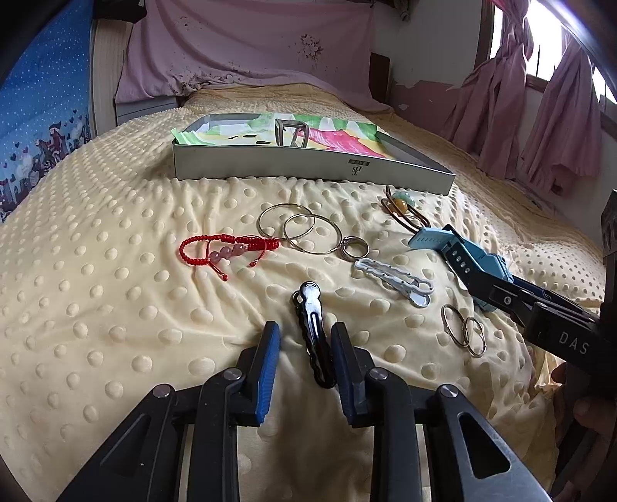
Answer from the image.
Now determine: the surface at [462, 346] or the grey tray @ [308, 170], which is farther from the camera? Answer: Looks like the grey tray @ [308, 170].
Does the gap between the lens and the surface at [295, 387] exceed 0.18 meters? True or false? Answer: False
